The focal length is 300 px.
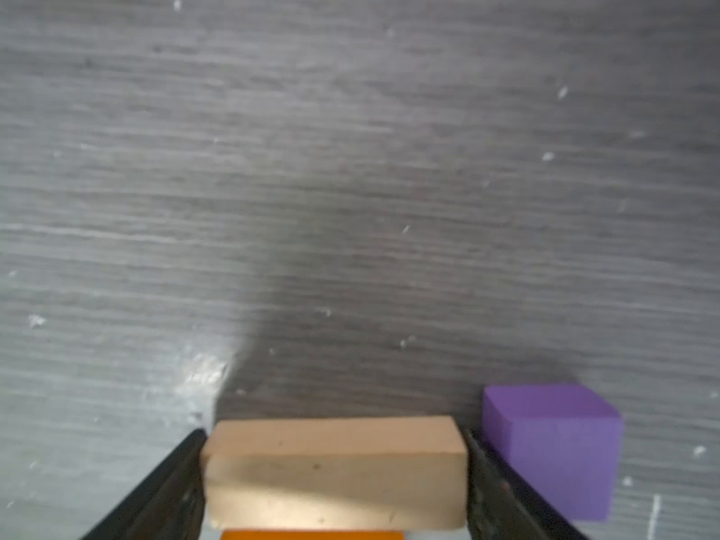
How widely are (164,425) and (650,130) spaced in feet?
0.531

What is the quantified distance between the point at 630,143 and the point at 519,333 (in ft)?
0.176

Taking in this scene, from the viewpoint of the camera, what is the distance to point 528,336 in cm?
9.3

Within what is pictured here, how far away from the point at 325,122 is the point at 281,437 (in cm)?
8.5

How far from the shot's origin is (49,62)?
76mm

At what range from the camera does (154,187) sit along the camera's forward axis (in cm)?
8.3

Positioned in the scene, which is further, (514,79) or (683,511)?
(683,511)

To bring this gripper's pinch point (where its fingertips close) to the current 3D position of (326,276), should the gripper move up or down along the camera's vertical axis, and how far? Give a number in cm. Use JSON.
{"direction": "up", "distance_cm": 5.0}

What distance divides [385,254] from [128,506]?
0.265ft

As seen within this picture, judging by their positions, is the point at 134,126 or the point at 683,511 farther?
the point at 683,511

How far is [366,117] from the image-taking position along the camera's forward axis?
8.1cm

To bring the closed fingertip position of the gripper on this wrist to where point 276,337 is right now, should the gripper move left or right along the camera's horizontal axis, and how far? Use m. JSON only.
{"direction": "left", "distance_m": 0.017}

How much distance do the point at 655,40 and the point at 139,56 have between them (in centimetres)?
12.9

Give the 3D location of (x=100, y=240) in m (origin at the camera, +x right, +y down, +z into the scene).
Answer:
(-0.079, -0.008, 0.085)

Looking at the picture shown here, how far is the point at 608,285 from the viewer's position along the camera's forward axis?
9.0 cm

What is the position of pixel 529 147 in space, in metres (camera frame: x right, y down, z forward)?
(0.044, -0.030, 0.083)

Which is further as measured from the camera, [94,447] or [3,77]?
[94,447]

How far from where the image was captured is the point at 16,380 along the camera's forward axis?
3.66 inches

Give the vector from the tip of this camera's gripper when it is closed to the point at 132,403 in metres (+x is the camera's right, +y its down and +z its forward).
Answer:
(-0.067, -0.010, 0.002)

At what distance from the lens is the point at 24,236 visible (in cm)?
8.4

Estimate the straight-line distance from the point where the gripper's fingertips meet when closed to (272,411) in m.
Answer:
0.021

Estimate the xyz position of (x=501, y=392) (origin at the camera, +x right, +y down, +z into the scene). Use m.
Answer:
(0.041, 0.034, 0.092)

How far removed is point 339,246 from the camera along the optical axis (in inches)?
3.42

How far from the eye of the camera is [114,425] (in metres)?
0.096

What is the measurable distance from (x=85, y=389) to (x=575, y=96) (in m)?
0.166
